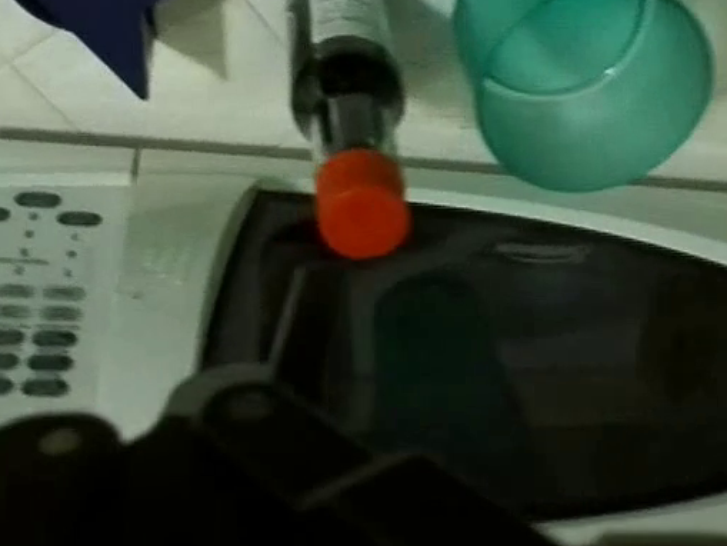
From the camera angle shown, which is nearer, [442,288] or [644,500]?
[644,500]

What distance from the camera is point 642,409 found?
1.428 ft

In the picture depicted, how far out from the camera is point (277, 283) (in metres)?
0.43

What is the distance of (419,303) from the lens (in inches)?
18.58

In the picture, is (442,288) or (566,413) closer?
(566,413)

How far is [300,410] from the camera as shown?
11.8 cm

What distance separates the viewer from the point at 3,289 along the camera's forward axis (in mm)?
417

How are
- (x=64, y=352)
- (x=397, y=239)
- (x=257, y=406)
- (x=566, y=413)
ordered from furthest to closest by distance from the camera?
1. (x=566, y=413)
2. (x=64, y=352)
3. (x=397, y=239)
4. (x=257, y=406)

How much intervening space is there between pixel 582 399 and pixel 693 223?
0.13 m

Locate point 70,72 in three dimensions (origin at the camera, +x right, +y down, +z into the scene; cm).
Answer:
(-13.7, -9.5, 49.6)

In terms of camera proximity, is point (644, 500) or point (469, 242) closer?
point (644, 500)

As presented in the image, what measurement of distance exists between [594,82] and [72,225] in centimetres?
22.8

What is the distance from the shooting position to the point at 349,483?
9.7 centimetres

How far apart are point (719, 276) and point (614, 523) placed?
0.548 ft

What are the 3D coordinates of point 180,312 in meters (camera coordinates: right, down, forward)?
(-0.067, 0.014, 0.395)

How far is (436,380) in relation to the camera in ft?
1.45

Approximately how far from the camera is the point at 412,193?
50.6 cm

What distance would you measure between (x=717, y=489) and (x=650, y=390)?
54mm

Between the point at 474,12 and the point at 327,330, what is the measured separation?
0.870 ft

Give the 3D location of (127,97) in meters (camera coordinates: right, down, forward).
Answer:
(-0.113, -0.085, 0.508)

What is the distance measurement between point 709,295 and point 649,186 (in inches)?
3.53

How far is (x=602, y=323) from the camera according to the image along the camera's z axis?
47.1cm

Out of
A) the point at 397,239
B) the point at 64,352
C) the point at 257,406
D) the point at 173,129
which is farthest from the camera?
the point at 173,129
